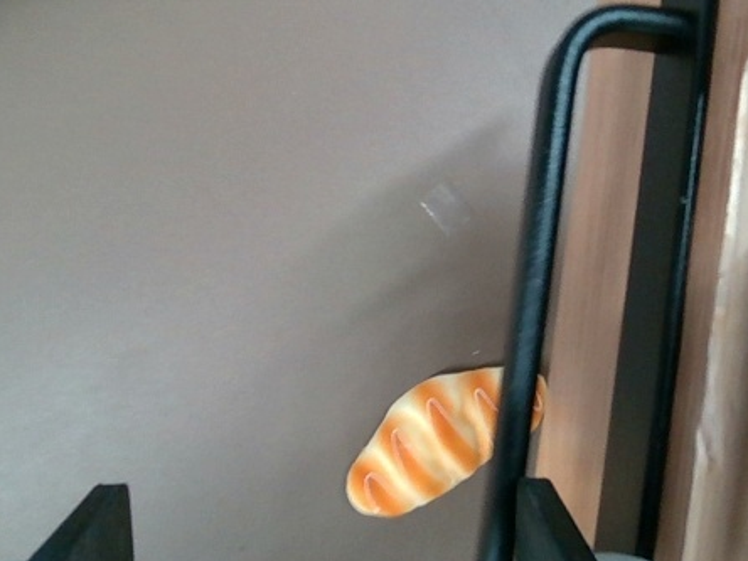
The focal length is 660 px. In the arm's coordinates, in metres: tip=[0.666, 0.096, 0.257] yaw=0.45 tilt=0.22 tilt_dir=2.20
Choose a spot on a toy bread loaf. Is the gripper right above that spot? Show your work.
Toy bread loaf: pixel (430, 440)
Spot straight below the gripper: (363, 351)
Offset right in the image ≈ 0.041 m
Offset up in the image ≈ -0.054 m
Image right, in the arm's axes = (cos(yaw), sin(yaw)) = (cos(0.45), sin(0.45)) = (0.900, 0.435)
Image up, in the arm's axes = (-sin(yaw), cos(yaw)) = (-0.435, 0.900)
Move = offset right * image right + offset up * image up = 0.041 * (0.900, 0.435) + (-0.054) * (-0.435, 0.900) = (0.060, -0.031) m
Goal = tip + move = (0.666, 0.096) + (0.060, -0.031) = (0.726, 0.065) m
Length of the move = sqrt(0.060^2 + (-0.031)^2) = 0.068 m
Lined up (within 0.02 m)? 0.068 >= 0.02, so no
